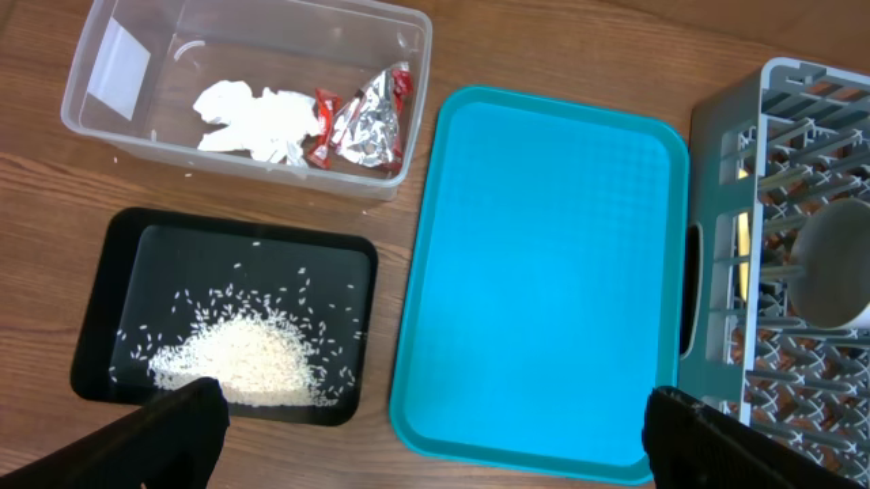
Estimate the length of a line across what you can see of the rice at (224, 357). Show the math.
Physical size ≈ 15.9 cm
Edge pixels: (157, 351), (312, 365)
Size in pixels = √((312 - 157)² + (365 - 351)²) = 156 px
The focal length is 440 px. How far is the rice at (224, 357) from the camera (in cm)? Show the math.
Depth = focal length × physical size / size in pixels = 440 × 15.9 / 156 = 44.8 cm
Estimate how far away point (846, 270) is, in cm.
38.1
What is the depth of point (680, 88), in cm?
56.3
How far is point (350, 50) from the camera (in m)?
0.503
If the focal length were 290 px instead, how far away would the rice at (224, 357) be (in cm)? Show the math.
Depth = focal length × physical size / size in pixels = 290 × 15.9 / 156 = 29.6 cm
